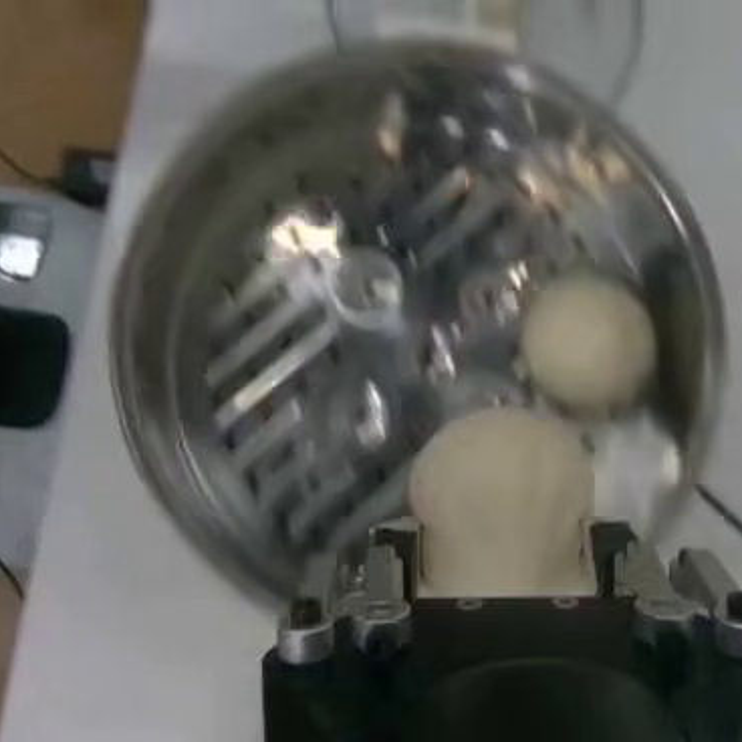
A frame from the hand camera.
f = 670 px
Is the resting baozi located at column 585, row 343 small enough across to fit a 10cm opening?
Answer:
Yes
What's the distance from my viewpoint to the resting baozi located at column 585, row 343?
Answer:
350mm
